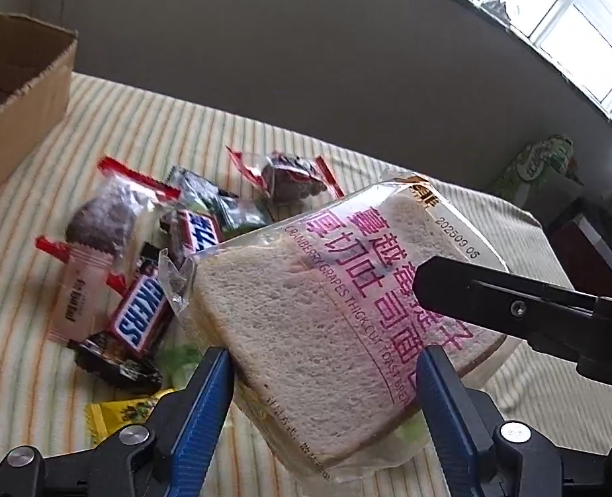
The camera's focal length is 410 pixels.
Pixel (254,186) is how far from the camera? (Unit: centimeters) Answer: Around 27.3 centimeters.
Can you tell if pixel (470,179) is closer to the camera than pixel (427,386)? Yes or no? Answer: No.
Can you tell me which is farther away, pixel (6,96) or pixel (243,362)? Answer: Pixel (6,96).
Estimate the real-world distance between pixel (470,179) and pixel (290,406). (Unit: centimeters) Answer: Around 95.6 centimeters.
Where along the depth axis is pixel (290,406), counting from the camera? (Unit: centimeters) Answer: Around 10.5 centimeters.
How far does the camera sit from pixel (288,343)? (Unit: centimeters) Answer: Around 11.4 centimeters.
